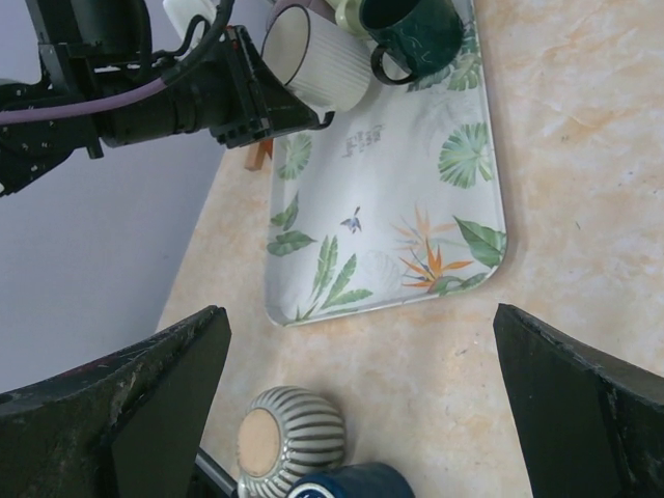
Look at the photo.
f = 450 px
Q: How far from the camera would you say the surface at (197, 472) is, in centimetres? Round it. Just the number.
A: 55
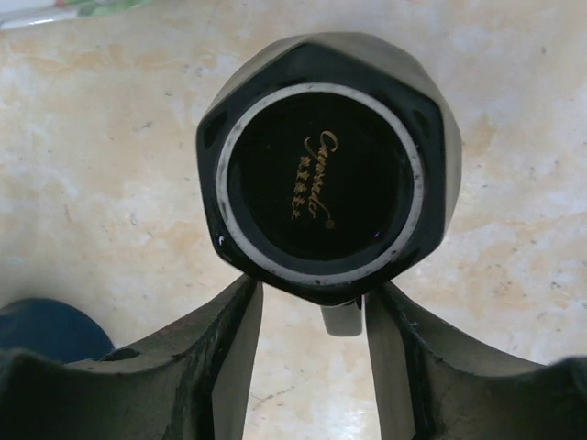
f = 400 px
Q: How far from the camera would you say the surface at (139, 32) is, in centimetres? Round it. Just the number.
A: 20
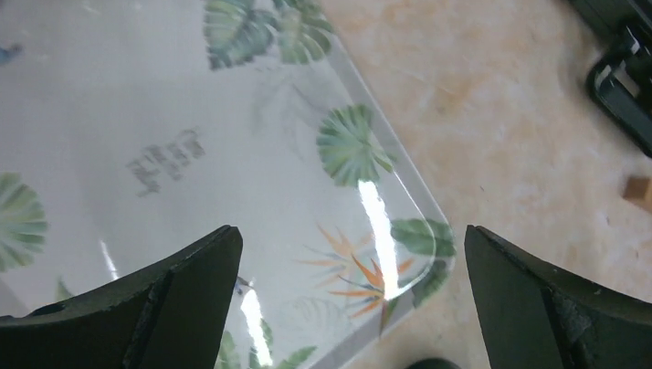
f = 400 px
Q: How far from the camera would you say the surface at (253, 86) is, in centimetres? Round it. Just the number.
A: 31
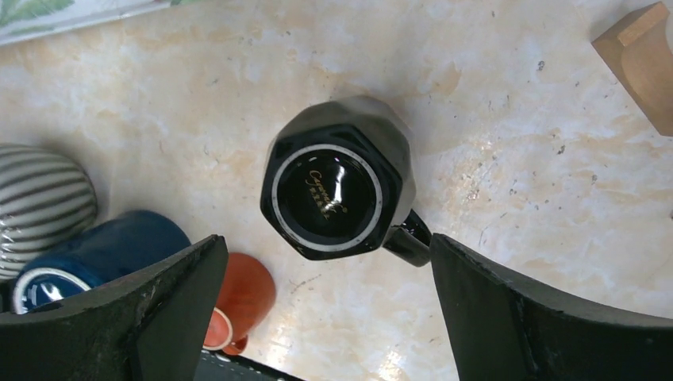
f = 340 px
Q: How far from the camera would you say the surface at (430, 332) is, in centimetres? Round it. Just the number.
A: 28
